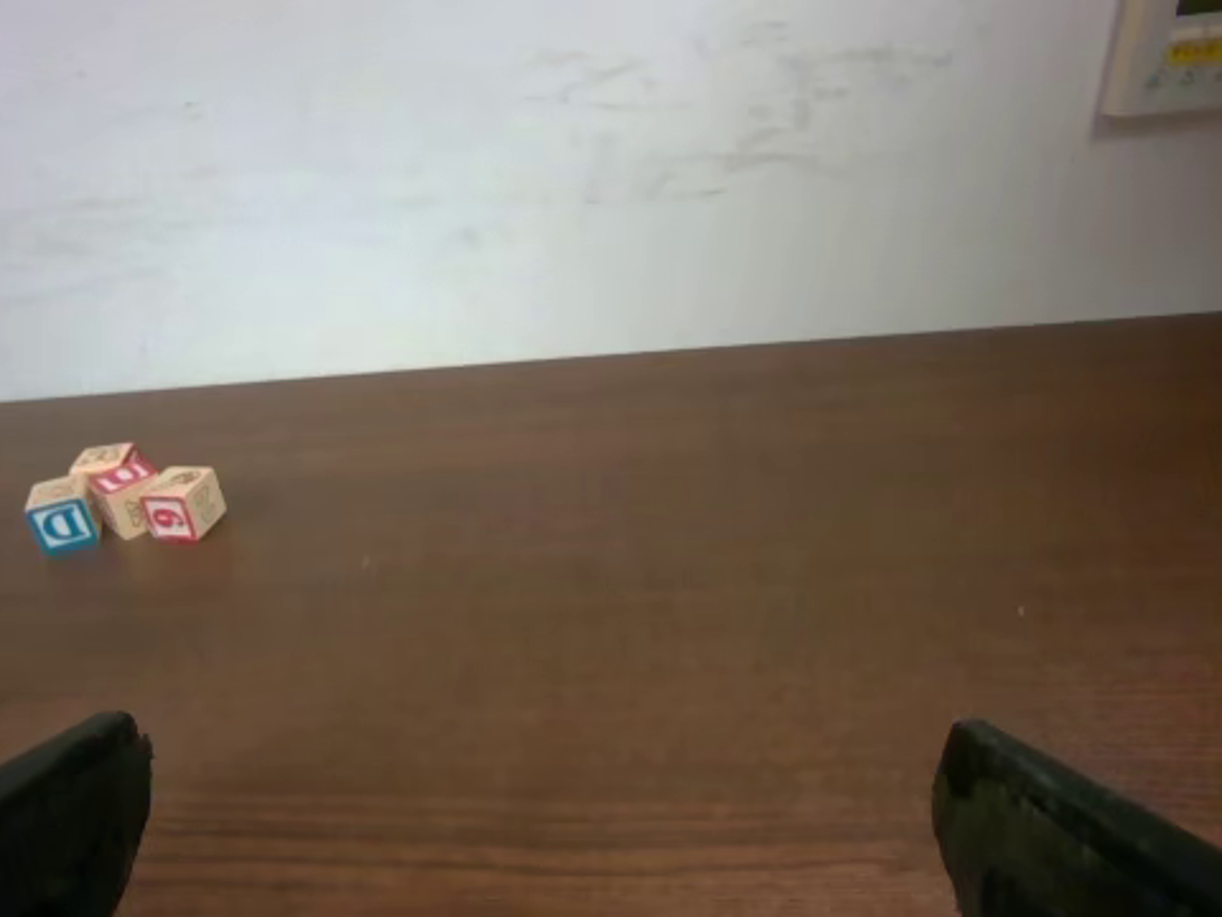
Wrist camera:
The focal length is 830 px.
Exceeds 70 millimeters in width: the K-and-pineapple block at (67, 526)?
no

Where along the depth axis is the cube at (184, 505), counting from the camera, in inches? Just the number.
17

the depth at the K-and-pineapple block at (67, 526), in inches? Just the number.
18

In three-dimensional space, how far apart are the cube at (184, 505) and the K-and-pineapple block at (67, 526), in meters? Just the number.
0.07

